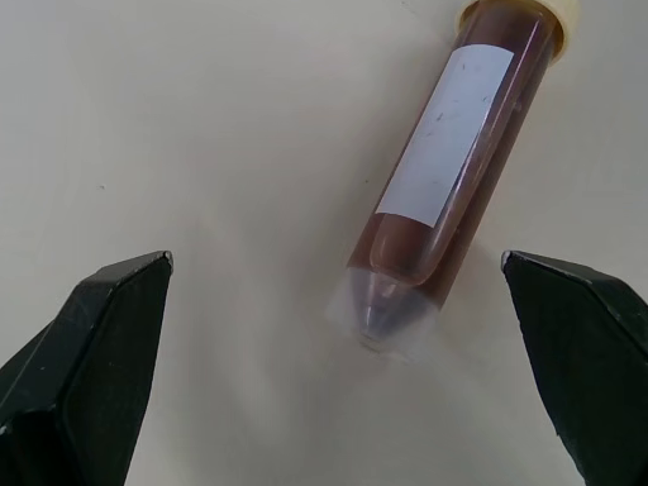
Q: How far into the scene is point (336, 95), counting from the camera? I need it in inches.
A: The camera is 6.8 inches from point (336, 95).
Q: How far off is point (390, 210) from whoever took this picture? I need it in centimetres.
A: Looks like 12.9 centimetres.
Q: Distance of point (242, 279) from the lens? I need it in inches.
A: Roughly 6.1 inches from the viewpoint.
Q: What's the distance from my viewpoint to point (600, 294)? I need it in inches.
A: Somewhere near 3.0 inches.
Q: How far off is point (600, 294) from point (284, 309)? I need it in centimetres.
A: My estimate is 9.1 centimetres.
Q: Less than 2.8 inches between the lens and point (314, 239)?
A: No.
